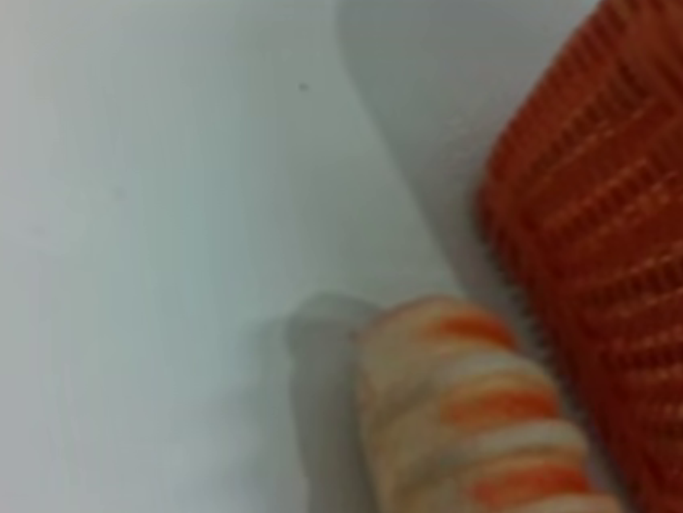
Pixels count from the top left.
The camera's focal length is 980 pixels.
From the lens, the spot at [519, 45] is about 0.380 meters away.
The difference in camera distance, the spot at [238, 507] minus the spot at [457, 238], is -0.091 meters.
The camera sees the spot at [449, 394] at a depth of 0.224 meters.
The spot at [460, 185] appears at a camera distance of 0.315 meters.
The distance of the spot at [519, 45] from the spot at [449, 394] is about 0.198 meters.
